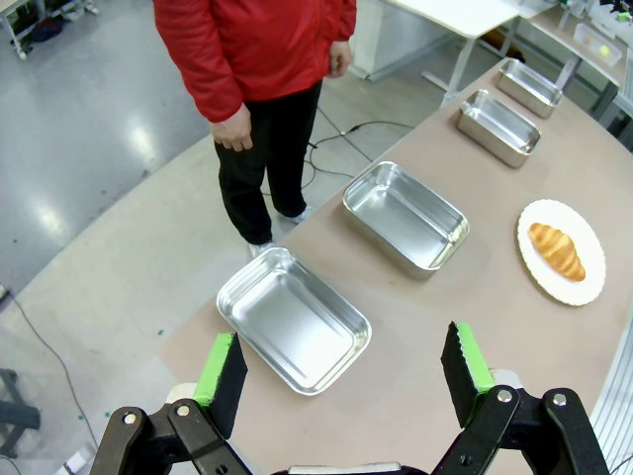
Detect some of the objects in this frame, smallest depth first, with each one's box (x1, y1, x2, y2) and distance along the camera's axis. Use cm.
silver metal tray: [217, 247, 372, 396]; 48.5 cm
croissant: [529, 223, 586, 282]; 53.0 cm
silver metal tray: [343, 161, 469, 278]; 58.9 cm
white plate: [517, 200, 605, 306]; 60.4 cm
silver metal tray: [457, 90, 541, 168]; 71.8 cm
silver metal tray: [497, 59, 563, 118]; 81.8 cm
white table: [530, 7, 627, 88]; 119.4 cm

